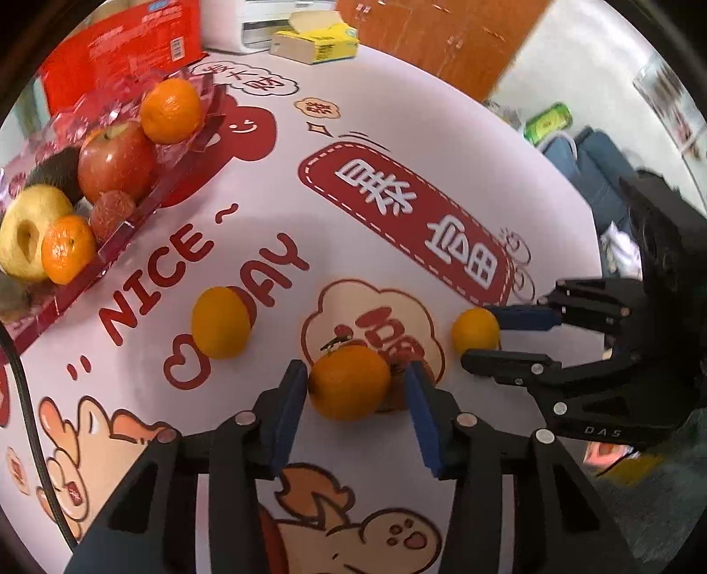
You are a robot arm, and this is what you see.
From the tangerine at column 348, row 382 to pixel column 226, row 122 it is 26.5 cm.
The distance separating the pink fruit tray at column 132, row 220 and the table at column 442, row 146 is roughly 32.3 cm.
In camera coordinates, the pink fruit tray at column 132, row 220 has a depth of 7.7 cm.
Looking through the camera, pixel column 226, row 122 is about 20.9 cm away.
